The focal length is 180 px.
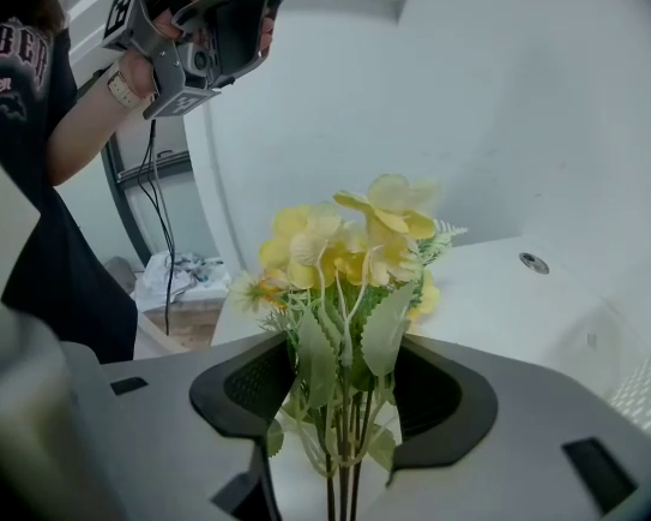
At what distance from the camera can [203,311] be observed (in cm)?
110.8

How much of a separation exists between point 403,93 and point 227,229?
1.088 meters

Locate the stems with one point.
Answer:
[341,462]

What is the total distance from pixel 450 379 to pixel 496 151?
0.664 m

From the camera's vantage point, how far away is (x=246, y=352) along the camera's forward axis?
0.254ft

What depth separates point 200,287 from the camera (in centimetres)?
117.1

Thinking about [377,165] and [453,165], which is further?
[377,165]

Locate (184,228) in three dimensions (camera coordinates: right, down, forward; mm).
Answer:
(-1115, -225, 1227)

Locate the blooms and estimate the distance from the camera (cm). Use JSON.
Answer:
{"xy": [355, 241], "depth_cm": 9.7}

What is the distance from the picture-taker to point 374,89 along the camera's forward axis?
58.5 centimetres

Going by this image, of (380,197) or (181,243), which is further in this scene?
(181,243)

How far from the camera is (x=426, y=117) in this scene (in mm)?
497

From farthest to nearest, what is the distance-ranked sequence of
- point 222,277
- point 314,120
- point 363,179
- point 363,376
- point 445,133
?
point 222,277, point 363,179, point 314,120, point 445,133, point 363,376

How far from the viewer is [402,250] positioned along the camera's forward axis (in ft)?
0.316

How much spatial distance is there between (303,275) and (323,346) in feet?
0.127

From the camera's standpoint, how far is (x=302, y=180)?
2.680 feet

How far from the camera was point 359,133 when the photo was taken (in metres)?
0.698

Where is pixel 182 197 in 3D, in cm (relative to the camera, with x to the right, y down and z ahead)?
(-105.3, -43.4, 110.2)

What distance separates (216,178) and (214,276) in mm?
754
